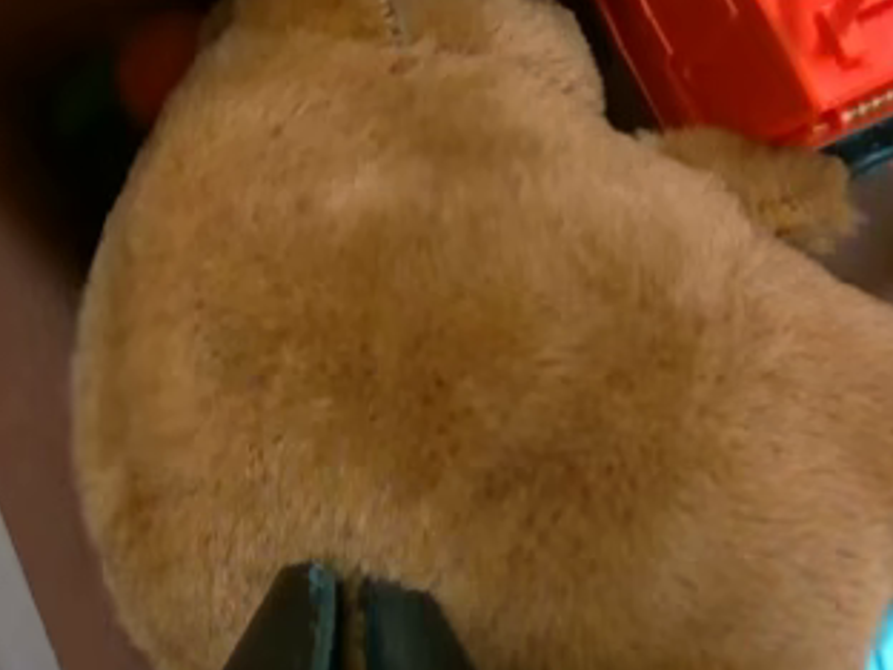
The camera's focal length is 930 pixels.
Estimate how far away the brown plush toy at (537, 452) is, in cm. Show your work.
Real size ~ 7.9 cm
Edges: (121, 196), (867, 655)
Size in pixels = sqrt((867 - 121)**2 + (655 - 196)**2) = 876 px
Depth = focal length * real size / size in pixels = 930 * 7.9 / 876 = 8.4 cm
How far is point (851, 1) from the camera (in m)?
0.091
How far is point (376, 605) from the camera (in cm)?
7.7
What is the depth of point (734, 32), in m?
0.101
